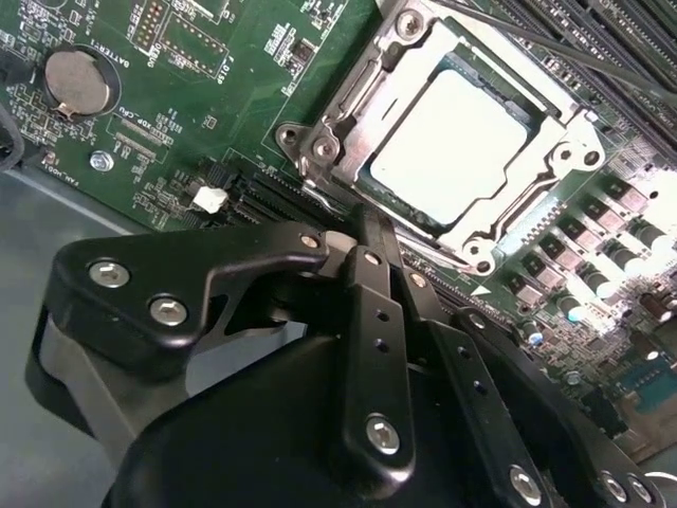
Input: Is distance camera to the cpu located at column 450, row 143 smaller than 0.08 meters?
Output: No.
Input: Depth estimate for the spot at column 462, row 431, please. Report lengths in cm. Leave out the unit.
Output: 7.3
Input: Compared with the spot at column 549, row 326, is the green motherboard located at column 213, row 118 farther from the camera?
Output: No.
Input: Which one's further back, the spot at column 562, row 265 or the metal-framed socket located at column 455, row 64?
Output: spot at column 562, row 265
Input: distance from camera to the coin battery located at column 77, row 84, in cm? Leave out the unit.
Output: 13.7
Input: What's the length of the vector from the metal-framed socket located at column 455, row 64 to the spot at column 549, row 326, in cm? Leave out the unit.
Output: 12.7
